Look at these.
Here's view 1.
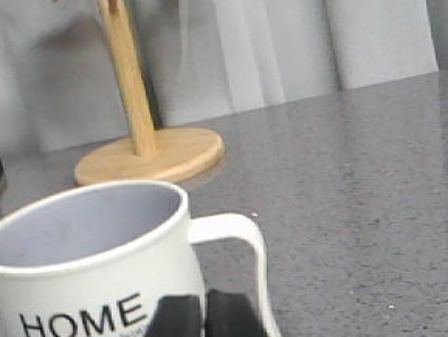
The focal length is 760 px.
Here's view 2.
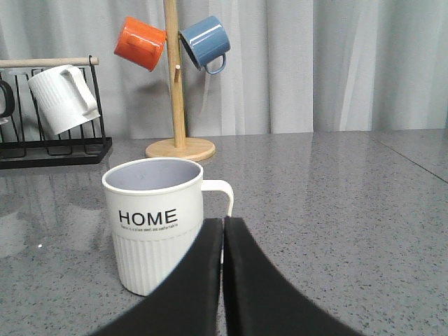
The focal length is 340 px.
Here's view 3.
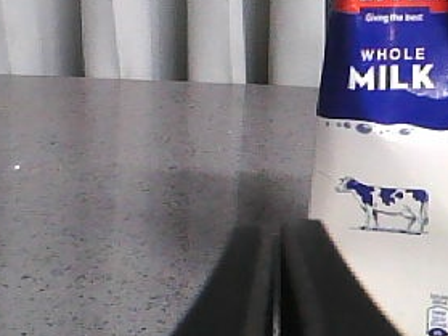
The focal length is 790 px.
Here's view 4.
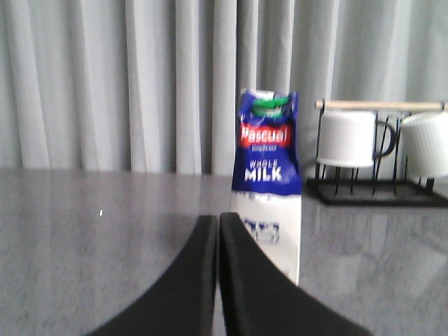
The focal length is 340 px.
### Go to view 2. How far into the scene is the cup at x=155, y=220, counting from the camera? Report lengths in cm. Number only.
26

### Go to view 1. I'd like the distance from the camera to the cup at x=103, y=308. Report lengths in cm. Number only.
26

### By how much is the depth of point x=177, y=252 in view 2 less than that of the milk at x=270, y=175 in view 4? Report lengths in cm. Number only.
5

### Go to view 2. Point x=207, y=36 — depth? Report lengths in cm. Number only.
57

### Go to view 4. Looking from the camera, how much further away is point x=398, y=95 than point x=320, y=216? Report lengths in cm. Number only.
17

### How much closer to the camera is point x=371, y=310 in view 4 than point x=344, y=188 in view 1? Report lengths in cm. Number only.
19

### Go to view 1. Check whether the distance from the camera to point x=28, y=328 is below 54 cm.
yes

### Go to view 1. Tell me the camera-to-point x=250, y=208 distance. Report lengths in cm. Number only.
53

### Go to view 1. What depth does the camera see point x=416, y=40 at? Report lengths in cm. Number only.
74

